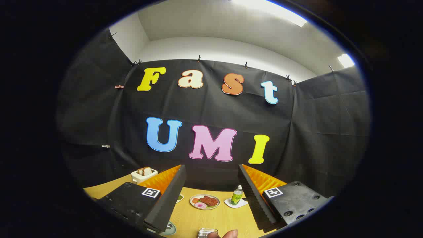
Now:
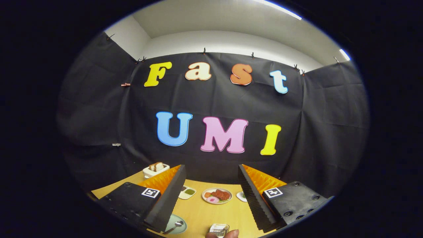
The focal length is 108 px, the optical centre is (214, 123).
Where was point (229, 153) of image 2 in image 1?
[217, 161]
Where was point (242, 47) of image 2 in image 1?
[237, 55]
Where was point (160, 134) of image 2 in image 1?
[149, 139]
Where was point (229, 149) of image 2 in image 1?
[217, 158]
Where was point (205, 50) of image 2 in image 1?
[199, 57]
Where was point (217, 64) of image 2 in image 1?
[210, 73]
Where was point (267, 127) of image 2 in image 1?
[255, 136]
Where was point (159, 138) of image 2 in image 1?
[148, 143]
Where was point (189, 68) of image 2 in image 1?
[183, 75]
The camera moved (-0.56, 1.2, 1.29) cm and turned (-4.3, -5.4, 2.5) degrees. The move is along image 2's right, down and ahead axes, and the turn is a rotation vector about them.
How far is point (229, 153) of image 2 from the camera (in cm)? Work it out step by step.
In image 1: (217, 161)
Lens distortion: too large to triangulate
Estimated depth ≈ 79.9 cm
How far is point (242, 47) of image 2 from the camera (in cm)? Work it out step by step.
In image 1: (237, 55)
Lens distortion: too large to triangulate
Estimated depth ≈ 86.4 cm
